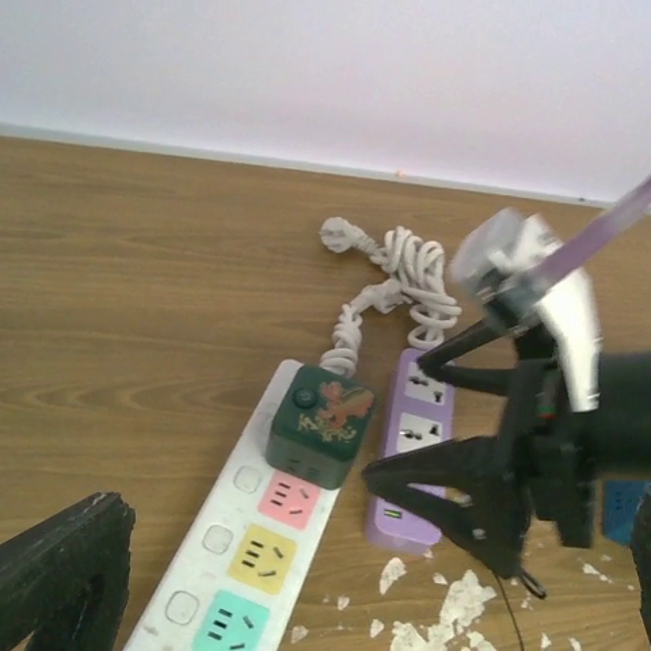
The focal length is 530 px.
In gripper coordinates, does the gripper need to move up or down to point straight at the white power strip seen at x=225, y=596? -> down
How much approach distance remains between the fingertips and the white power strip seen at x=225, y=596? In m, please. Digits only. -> 0.143
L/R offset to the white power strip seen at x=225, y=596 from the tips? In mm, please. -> left by 90
